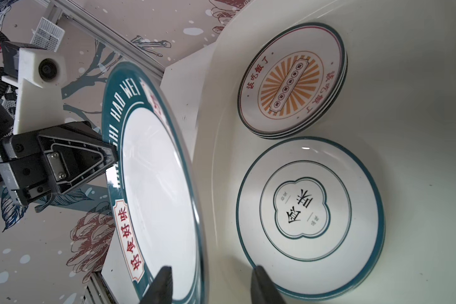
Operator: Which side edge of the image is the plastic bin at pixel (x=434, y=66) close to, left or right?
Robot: right
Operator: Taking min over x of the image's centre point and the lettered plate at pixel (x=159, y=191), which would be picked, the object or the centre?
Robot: the object
